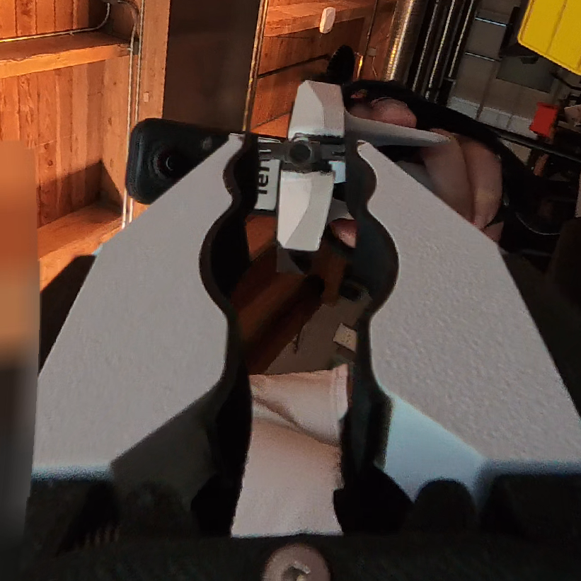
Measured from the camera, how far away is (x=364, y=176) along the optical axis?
0.114 m

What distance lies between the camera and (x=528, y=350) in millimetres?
79

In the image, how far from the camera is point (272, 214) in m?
0.303

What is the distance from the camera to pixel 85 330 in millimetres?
83

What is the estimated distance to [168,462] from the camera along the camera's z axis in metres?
0.073

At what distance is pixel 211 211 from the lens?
104mm

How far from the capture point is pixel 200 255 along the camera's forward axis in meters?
0.094

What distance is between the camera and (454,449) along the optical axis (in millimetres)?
69
